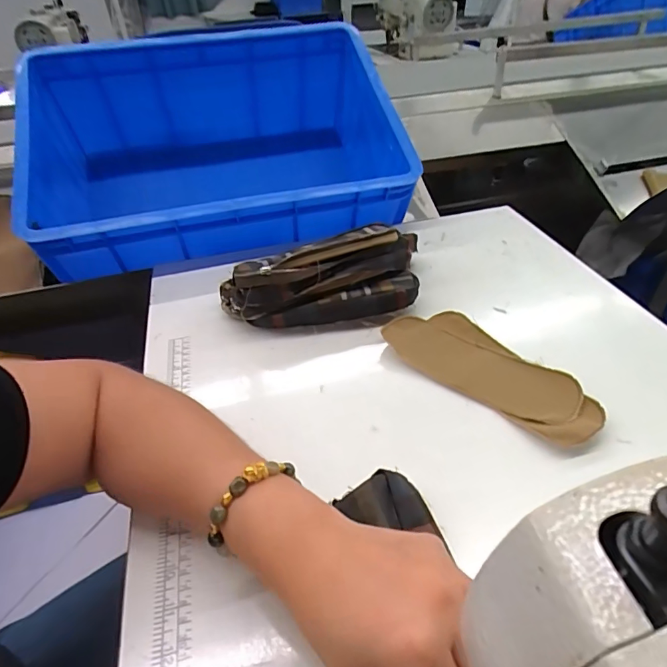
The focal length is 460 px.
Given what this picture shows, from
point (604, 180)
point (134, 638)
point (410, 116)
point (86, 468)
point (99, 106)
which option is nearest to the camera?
point (134, 638)

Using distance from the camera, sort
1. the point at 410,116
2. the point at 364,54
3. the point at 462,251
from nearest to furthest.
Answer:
the point at 462,251 < the point at 364,54 < the point at 410,116

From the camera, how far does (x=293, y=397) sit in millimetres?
427

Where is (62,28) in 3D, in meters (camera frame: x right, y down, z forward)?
(-0.821, -0.923, 1.385)

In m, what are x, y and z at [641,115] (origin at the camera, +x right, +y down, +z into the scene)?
(0.773, -0.548, 1.148)

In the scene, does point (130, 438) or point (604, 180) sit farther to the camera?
point (604, 180)

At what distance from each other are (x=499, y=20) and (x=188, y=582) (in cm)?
197.7

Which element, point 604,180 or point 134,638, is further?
point 604,180

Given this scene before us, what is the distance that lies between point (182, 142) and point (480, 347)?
687mm

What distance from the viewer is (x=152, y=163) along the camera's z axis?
83.7 cm

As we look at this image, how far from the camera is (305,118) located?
872mm

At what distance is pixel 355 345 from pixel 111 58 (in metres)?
0.596

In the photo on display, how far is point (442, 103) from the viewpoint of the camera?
0.986 m

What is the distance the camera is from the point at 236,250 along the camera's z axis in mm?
641

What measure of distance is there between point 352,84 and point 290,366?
0.567 metres

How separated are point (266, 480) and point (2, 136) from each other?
82.9 cm

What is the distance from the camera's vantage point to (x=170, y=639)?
28.1cm

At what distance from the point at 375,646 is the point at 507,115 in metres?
1.047

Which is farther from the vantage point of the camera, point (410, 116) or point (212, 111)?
point (410, 116)

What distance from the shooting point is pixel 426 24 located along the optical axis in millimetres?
1581

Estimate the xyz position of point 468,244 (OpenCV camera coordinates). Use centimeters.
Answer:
(18.2, -12.0, 61.9)

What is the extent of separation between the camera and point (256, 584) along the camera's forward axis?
30.1cm

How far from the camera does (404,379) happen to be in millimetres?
438
